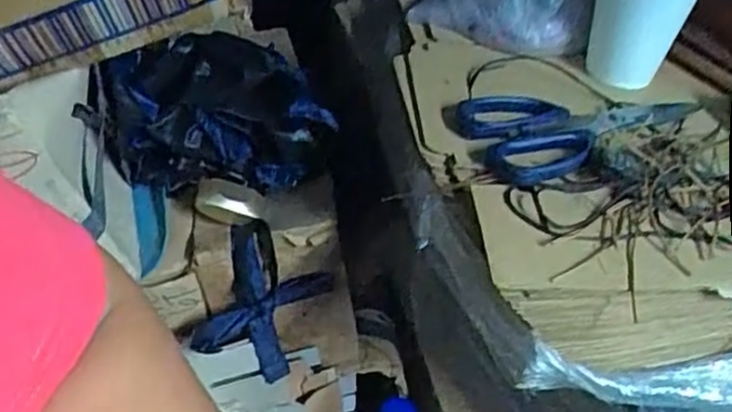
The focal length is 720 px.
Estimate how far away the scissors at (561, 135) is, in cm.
48.3
